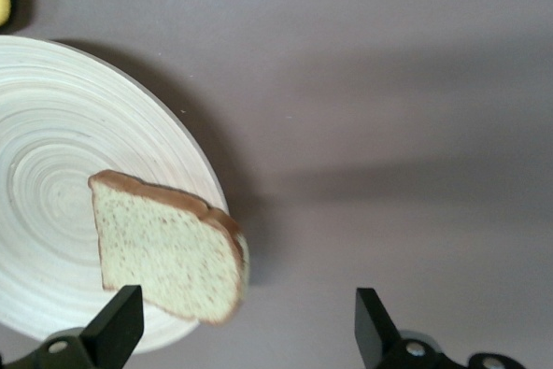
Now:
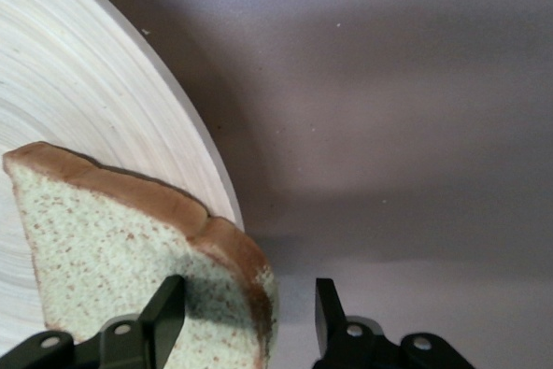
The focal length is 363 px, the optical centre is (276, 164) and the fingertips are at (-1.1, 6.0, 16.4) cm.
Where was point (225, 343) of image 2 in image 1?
[219, 278]
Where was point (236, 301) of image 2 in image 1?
[226, 251]
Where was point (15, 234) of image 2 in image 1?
[83, 229]
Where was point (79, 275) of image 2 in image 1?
[130, 249]
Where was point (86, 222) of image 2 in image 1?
[137, 215]
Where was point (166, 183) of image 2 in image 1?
[184, 191]
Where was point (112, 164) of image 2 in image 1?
[152, 182]
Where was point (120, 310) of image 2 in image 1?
[155, 268]
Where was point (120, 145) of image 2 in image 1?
[158, 170]
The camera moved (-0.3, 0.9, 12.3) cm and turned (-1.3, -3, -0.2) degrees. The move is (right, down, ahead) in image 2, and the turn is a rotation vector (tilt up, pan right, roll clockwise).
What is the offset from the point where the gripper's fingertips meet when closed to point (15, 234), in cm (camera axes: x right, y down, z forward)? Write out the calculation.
Match in image 1: (83, 229)
Lens distortion: small
With the camera's turn undone = (83, 229) rotated by (1.3, 3, 0.2) degrees = (107, 218)
Disparity in x = 107 - 15 = 92 px
Pixels from centre = 107 - 276 = -169 px
Depth = (focal length · move right - pixels from centre · move ahead) / disparity = (363 · (-0.3) - (-169) · 12.3) / 92 = (-108.9 - (-2078.7)) / 92 = 1969.8 / 92 = 21.4 cm
Right of the camera ≈ -15.6 cm
Down from the camera ≈ 4.2 cm
From the fingertips = (right, down, depth) - fingertips = (-15.6, 4.2, 21.4) - (-1.1, 6.0, 16.4) = (-14.5, -1.8, 5.0) cm
Would the fingertips close on that exact spot? no
